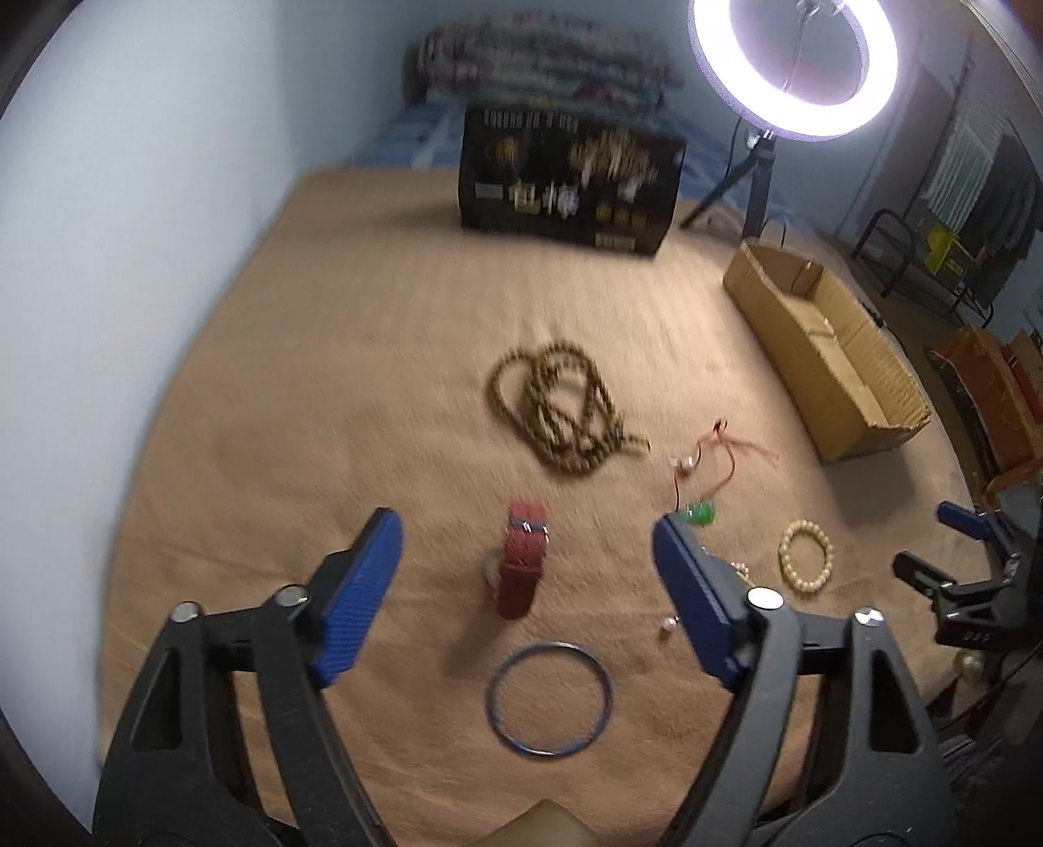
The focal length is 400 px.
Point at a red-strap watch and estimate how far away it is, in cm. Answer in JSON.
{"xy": [522, 561], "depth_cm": 17.5}
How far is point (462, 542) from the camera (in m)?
0.225
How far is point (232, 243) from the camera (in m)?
0.335
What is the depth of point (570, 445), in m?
0.266
